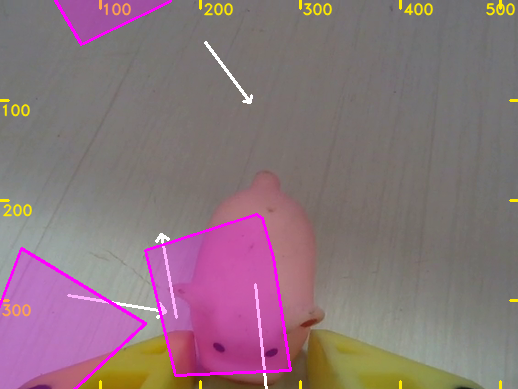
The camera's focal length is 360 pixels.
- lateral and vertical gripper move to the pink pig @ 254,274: 0 mm to the right, then 29 mm up
